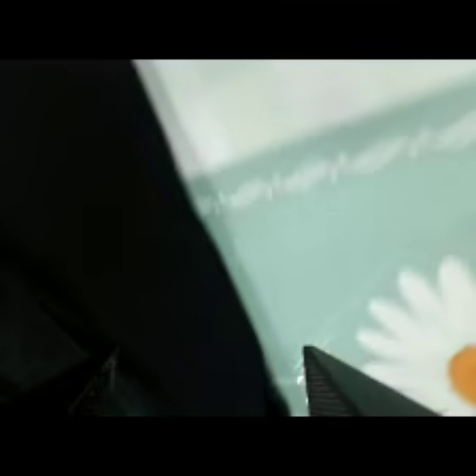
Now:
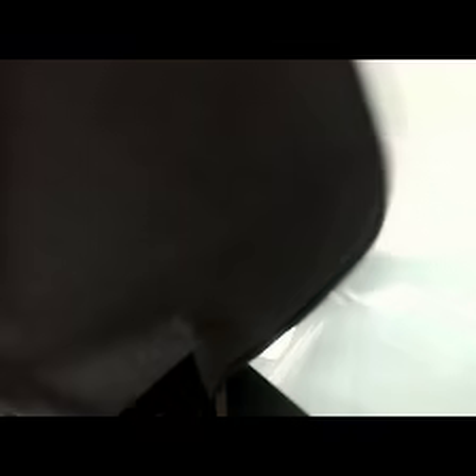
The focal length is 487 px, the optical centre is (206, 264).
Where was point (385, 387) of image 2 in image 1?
[283, 282]
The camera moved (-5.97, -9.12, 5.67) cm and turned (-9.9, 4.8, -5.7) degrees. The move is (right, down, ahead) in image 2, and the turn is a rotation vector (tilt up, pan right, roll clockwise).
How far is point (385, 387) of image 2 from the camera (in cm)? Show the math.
Same point in image 1: (283, 282)
Lens distortion: small
Without the rotation = (283, 282) rotated by (9.9, -4.8, 5.7) degrees = (244, 203)
Shift in y = 203 − 387 = -184 px
Pixels from centre = 203 − 264 = -61 px
Depth = (focal length × move down − pixels from centre × move ahead) ÷ shift = (487 × (-9.12) − (-61) × 5.67) ÷ (-184) = (-4441.44 − (-345.87)) ÷ (-184) = -4095.57 ÷ (-184) = 22.3 cm
